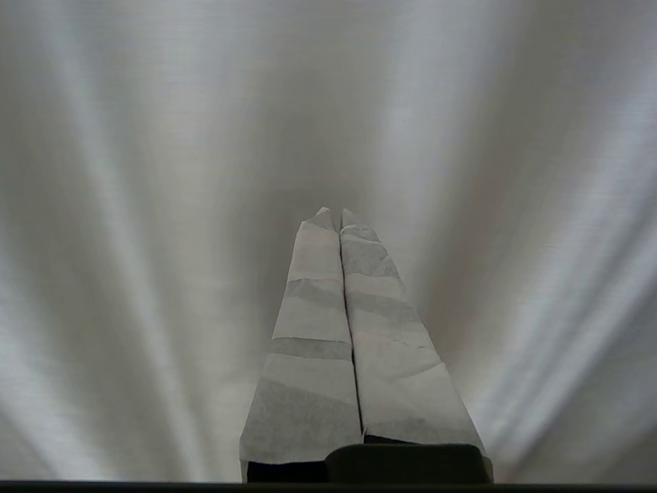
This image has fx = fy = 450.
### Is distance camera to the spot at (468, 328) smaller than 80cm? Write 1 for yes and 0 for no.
1

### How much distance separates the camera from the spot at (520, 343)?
34.6cm

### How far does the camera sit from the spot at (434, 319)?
32.7cm

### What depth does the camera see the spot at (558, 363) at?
35.9cm

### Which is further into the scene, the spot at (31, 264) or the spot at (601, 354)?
the spot at (601, 354)

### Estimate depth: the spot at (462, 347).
34.8cm

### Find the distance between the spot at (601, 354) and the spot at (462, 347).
10.4cm

